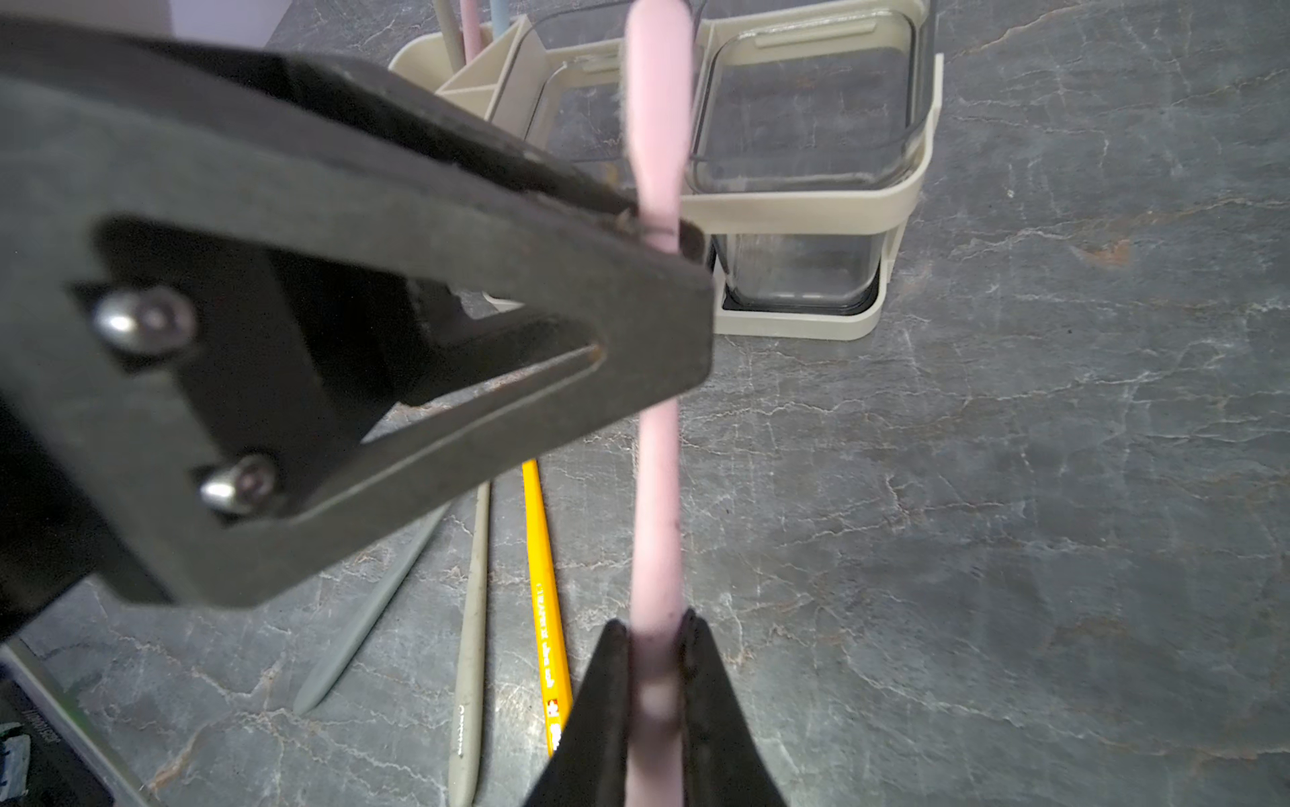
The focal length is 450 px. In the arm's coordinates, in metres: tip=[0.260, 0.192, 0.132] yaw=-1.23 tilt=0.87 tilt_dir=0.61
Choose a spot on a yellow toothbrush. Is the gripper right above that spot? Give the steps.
Yellow toothbrush: at (553, 662)
Where the gripper would land: (651, 650)
Error right in the picture ~ -0.081 m
Error up in the picture ~ -0.020 m
Picture right, in the arm's axes = (cos(yaw), sin(yaw)) = (cos(-1.23), sin(-1.23)) = (0.334, -0.942)
Picture up, in the arm's axes = (-sin(yaw), cos(yaw)) = (0.942, 0.334)
Move = error right * picture right + error up * picture up = -0.081 * (0.334, -0.942) + (-0.020) * (0.942, 0.334) = (-0.046, 0.070) m
New position = tip + move = (0.260, 0.192) + (-0.046, 0.070) = (0.214, 0.262) m
Length of the move = sqrt((-0.046)**2 + 0.070**2) = 0.084 m
Lined up (within 0.02 m)? 0.084 >= 0.02, so no
